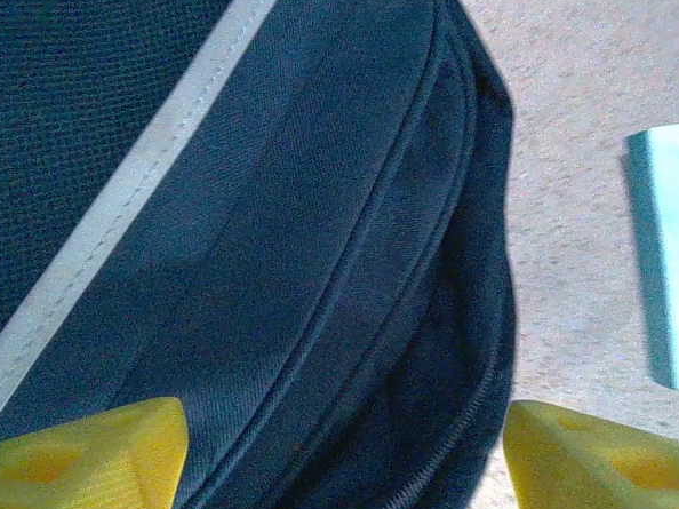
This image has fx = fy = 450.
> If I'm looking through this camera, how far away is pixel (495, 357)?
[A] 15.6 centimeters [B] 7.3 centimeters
A
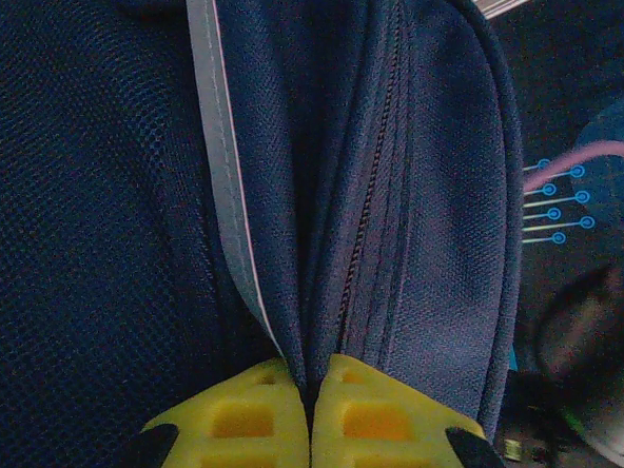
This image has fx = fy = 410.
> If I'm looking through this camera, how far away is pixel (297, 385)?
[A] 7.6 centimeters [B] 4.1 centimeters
A
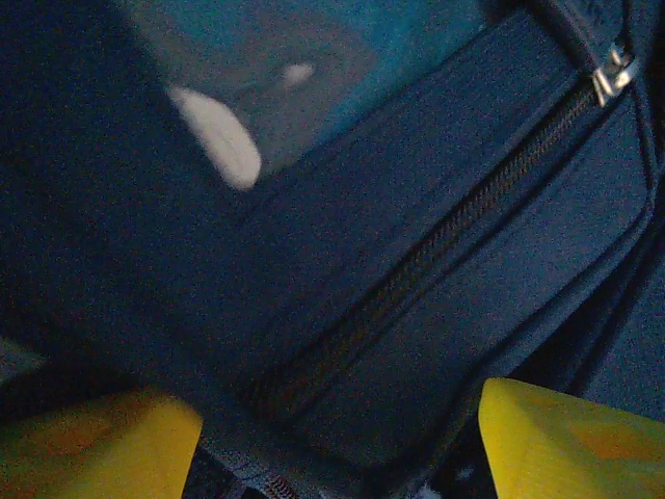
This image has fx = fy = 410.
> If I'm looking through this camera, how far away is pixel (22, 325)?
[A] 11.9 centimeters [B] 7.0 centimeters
B
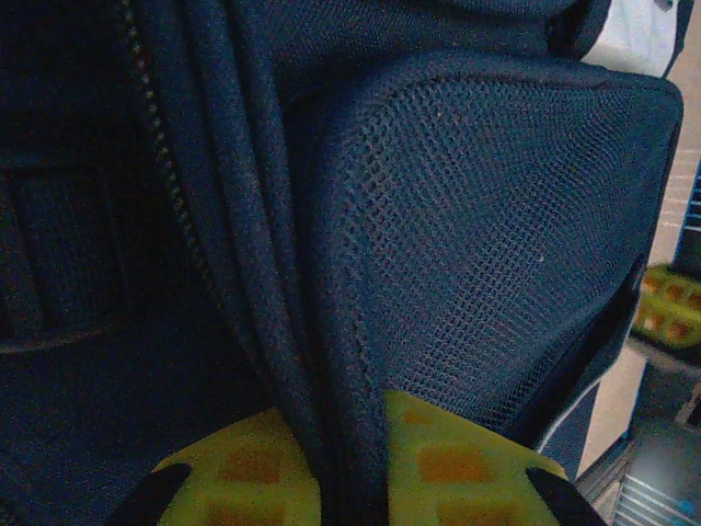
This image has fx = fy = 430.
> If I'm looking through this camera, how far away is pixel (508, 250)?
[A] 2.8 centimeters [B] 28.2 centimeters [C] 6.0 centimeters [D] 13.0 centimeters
D
